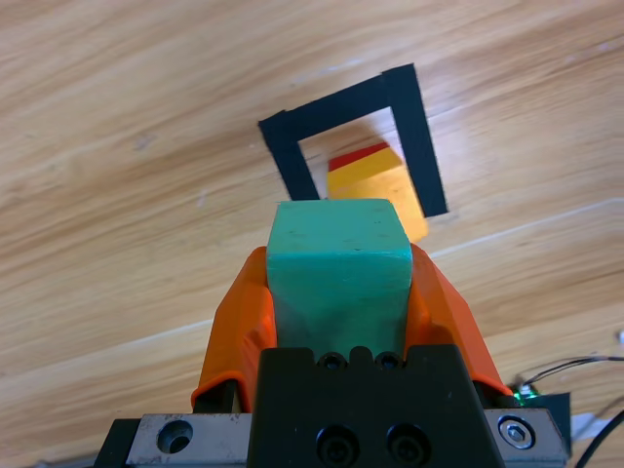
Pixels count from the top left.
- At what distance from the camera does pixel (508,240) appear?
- Roughly 27.6 centimetres.
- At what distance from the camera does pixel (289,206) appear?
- Roughly 12.6 centimetres.
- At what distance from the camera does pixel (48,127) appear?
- Roughly 25.4 centimetres.
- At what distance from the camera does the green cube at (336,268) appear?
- Roughly 10.3 centimetres.
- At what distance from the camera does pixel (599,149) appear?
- Roughly 24.7 centimetres.
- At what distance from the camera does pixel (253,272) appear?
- Roughly 11.6 centimetres.
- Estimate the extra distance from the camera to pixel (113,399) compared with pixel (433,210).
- Depth difference is 9.0 centimetres.
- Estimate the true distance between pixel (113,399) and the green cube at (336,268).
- The distance is about 35.2 centimetres.
